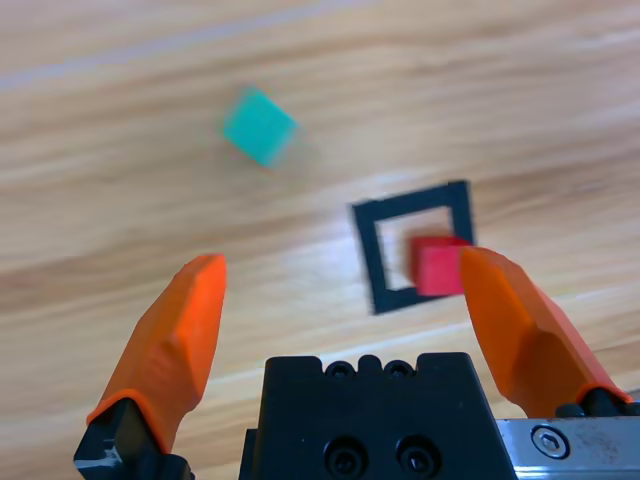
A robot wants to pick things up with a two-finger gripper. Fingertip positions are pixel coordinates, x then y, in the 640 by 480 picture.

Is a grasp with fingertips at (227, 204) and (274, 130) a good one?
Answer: No

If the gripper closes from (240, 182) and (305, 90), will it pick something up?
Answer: Yes

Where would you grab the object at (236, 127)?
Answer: [[231, 105], [295, 155]]

